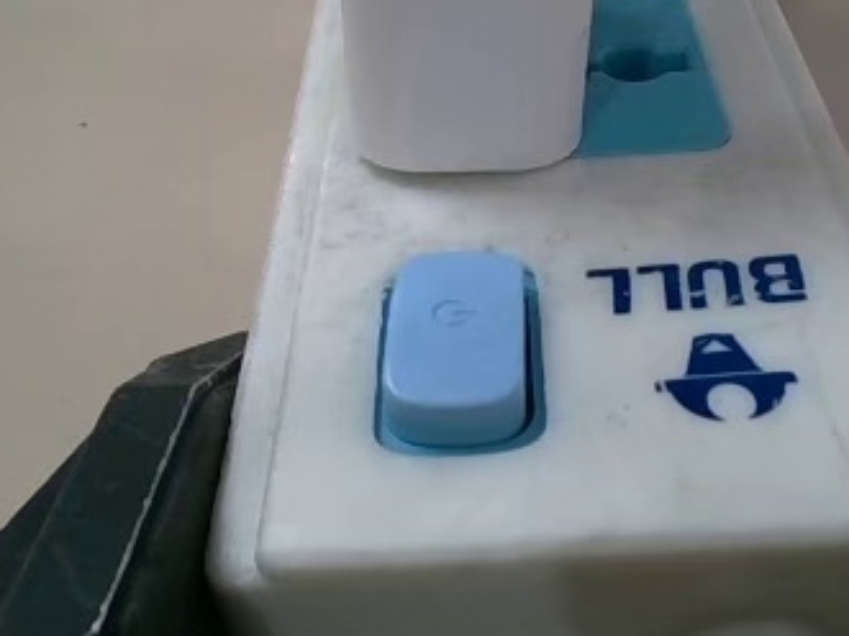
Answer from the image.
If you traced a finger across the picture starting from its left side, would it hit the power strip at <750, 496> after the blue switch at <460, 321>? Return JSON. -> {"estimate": "yes"}
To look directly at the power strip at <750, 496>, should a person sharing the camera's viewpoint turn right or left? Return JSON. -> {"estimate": "right"}
